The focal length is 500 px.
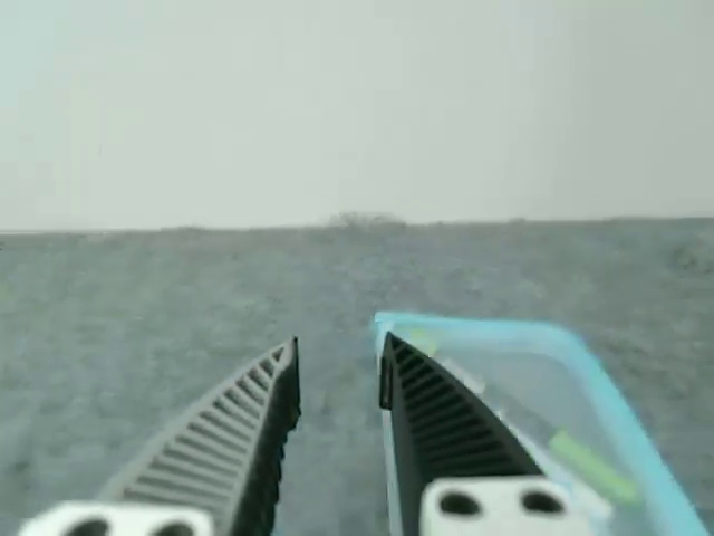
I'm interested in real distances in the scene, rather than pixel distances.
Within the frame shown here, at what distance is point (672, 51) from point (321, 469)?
409 millimetres

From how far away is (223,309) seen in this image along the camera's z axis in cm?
36.1

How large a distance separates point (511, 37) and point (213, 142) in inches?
9.74

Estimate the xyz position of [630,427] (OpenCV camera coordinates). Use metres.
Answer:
(0.147, 0.084, 0.271)

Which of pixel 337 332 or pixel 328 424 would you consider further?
pixel 337 332

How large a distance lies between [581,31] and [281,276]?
0.977 ft

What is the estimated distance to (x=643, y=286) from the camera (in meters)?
0.406

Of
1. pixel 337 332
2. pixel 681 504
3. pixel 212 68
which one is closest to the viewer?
pixel 681 504

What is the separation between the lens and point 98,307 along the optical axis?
0.358m

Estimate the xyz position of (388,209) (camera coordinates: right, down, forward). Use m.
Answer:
(0.030, -0.057, 0.467)

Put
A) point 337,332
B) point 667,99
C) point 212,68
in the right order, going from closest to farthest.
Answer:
point 337,332, point 212,68, point 667,99

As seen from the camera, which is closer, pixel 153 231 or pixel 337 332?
pixel 337 332

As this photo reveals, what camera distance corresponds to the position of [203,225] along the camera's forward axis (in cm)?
45.0

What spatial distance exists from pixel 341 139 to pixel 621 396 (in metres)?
0.280

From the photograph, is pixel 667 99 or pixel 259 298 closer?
pixel 259 298

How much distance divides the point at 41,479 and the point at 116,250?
228 mm

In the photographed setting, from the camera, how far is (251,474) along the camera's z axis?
3.30 inches

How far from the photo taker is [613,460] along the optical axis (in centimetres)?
25.4

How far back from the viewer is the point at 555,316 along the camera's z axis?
0.366 metres

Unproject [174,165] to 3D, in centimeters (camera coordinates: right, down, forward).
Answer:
(-15.2, -8.7, 42.3)

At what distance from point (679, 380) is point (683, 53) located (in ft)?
0.863

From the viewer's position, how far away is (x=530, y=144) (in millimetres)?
435

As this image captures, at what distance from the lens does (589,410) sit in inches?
11.14
